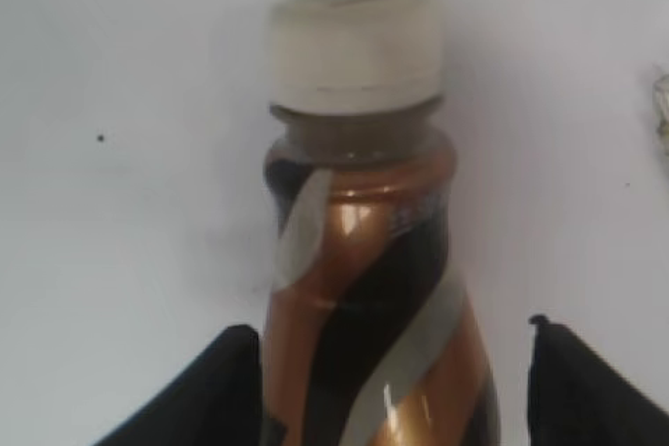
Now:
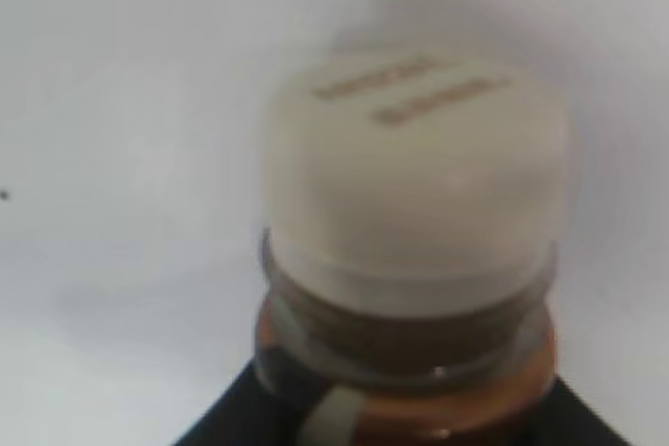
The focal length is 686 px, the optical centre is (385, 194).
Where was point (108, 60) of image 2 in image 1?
[170, 46]
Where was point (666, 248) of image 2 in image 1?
[531, 186]
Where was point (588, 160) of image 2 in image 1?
[475, 121]
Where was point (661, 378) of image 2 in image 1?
[538, 291]
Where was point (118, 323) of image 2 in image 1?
[154, 240]
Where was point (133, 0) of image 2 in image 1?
[190, 8]
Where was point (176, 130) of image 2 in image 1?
[208, 94]
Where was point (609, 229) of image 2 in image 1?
[492, 172]
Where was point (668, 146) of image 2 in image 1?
[524, 112]
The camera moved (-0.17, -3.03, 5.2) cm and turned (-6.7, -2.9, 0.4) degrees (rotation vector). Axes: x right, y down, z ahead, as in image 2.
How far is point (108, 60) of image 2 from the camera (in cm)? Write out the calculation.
Match in image 1: (170, 46)
Lens distortion: small
With the camera's turn undone = (170, 46) rotated by (6.7, 2.9, -0.4) degrees = (200, -36)
Disparity in y = -36 - 60 = -96 px
Pixels from centre = -36 - 194 = -230 px
Depth = (focal length * move down - pixels from centre * move ahead) / disparity = (686 * (-3.03) - (-230) * 5.2) / (-96) = (-2078.58 - (-1196)) / (-96) = -882.58 / (-96) = 9.2 cm
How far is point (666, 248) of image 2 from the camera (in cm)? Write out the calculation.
Match in image 1: (531, 186)
Lens distortion: small
With the camera's turn undone = (531, 186) rotated by (6.7, 2.9, -0.4) degrees = (569, 104)
Disparity in y = 104 - 248 = -144 px
Pixels from centre = 104 - 194 = -90 px
Depth = (focal length * move down - pixels from centre * move ahead) / disparity = (686 * (-3.03) - (-90) * 5.2) / (-144) = (-2078.58 - (-468)) / (-144) = -1610.58 / (-144) = 11.2 cm
